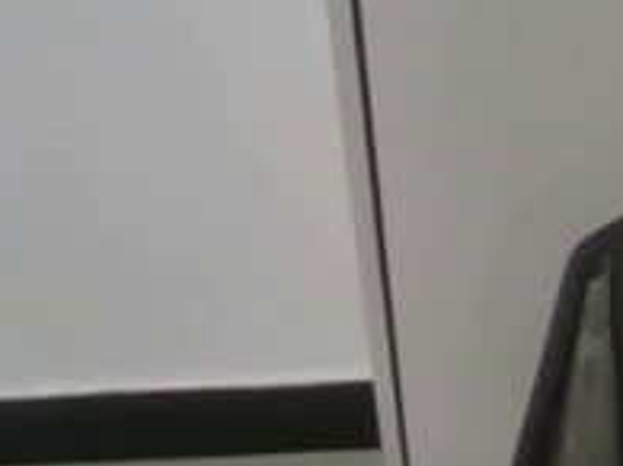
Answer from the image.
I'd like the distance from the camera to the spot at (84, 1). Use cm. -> 63.5
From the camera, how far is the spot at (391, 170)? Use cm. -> 38.4
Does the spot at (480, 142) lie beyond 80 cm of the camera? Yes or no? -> no
